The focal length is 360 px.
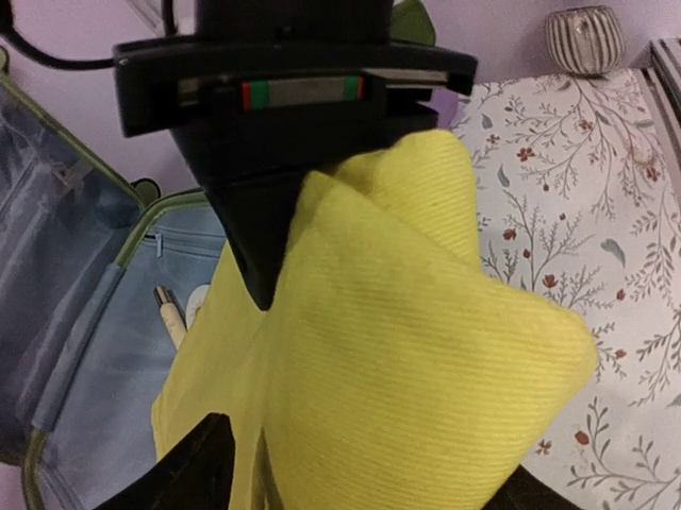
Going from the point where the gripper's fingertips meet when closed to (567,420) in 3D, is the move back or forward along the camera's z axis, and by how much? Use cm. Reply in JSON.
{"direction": "forward", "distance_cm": 8.8}

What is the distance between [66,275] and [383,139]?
0.565 metres

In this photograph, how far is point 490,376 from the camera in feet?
0.172

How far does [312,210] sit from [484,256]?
24.1 cm

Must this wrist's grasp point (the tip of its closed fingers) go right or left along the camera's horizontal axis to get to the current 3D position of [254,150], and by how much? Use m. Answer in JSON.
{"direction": "left", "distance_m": 0.018}

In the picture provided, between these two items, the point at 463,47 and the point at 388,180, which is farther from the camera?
the point at 463,47

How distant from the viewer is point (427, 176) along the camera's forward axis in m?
0.075

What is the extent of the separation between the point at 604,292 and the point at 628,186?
10.6 centimetres

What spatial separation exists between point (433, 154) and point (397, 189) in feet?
0.041

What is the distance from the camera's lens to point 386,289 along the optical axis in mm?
65

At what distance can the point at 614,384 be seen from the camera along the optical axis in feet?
0.578

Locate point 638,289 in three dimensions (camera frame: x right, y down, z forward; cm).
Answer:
(21.5, 2.8, 19.7)

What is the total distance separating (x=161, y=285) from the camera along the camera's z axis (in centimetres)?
37.7

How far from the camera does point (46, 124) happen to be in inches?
13.64

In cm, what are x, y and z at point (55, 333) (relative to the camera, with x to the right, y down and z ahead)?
(-42.4, 12.5, 42.3)

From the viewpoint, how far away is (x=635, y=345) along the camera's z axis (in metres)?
0.180

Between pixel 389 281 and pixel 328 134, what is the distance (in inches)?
1.46

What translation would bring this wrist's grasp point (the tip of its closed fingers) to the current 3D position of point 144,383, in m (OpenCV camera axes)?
(-0.200, 0.085, 0.228)

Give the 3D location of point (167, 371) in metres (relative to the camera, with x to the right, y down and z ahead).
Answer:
(-0.171, 0.122, 0.324)

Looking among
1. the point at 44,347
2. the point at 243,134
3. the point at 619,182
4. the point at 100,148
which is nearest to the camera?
the point at 243,134

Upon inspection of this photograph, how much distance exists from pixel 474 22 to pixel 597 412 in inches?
18.32

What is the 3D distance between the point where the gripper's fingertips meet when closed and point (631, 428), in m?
0.200

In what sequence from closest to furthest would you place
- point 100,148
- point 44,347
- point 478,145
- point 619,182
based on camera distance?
1. point 619,182
2. point 478,145
3. point 44,347
4. point 100,148

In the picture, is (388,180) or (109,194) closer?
(388,180)

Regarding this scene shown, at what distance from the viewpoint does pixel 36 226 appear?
40.4cm

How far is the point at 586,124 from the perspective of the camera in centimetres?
29.5
